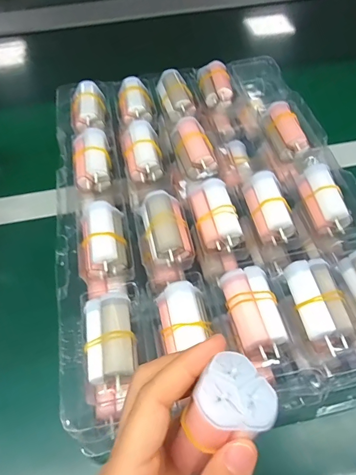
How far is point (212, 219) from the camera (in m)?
0.318
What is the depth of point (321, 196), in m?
0.326
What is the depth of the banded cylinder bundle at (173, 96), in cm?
44.3
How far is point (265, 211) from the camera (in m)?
0.321
